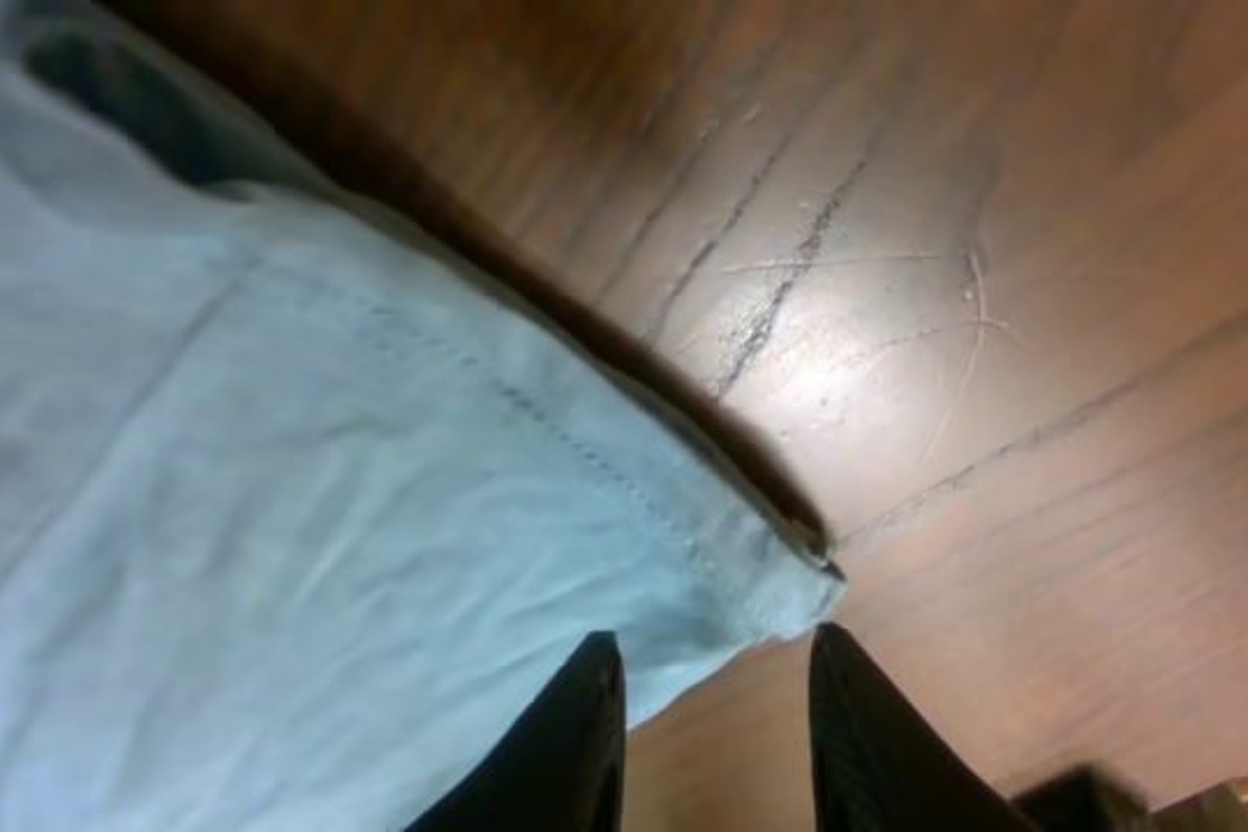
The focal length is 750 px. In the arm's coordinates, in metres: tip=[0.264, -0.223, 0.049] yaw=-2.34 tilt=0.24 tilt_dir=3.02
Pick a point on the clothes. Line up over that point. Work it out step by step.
Clothes: at (754, 576)
Where the gripper would land: (671, 440)
Error right in the picture ≈ 0.016 m
Error up in the picture ≈ -0.032 m
Picture right, in the arm's axes = (cos(yaw), sin(yaw)) = (cos(-2.34), sin(-2.34)) = (-0.696, -0.718)
Picture up, in the arm's axes = (-sin(yaw), cos(yaw)) = (0.718, -0.696)
Move = error right · picture right + error up · picture up = 0.016 · (-0.696, -0.718) + (-0.032) · (0.718, -0.696) = (-0.034, 0.011) m
New position = tip + move = (0.264, -0.223) + (-0.034, 0.011) = (0.230, -0.212) m
Length of the move = √((-0.034)² + 0.011²) = 0.036 m
Lined up before the move (within 0.02 m)? 0.036 ≥ 0.02, so no
